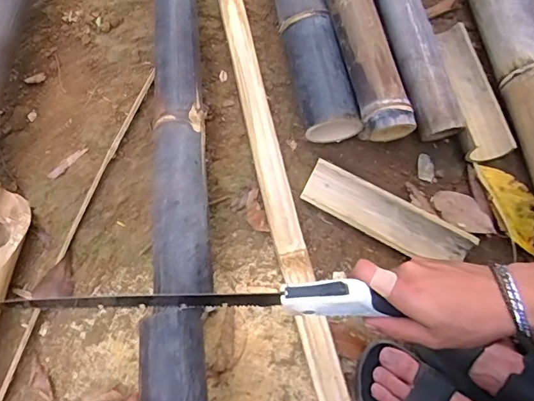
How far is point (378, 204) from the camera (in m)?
0.62
